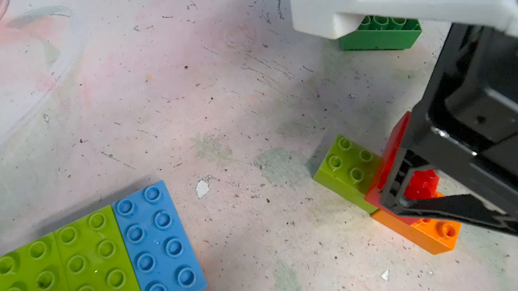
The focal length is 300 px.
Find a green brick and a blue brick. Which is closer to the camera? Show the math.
Green brick: pixel (349, 165), depth ≈ 20.3 cm
Blue brick: pixel (170, 275), depth ≈ 15.6 cm
Compare the depths: 15.6 < 20.3
Answer: blue brick
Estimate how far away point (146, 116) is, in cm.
23.6
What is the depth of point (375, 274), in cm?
19.7
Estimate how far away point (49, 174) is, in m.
0.22
